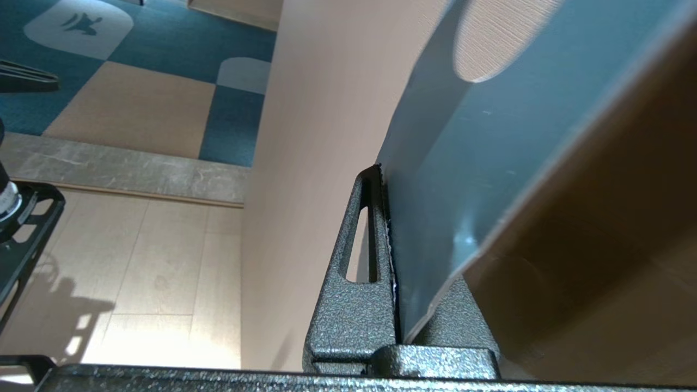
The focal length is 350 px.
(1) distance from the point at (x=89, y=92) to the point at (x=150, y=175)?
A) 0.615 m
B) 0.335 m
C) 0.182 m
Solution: A
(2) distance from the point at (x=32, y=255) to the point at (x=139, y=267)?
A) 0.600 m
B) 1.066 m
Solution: A
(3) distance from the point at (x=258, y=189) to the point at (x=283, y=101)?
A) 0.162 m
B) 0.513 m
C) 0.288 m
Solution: C
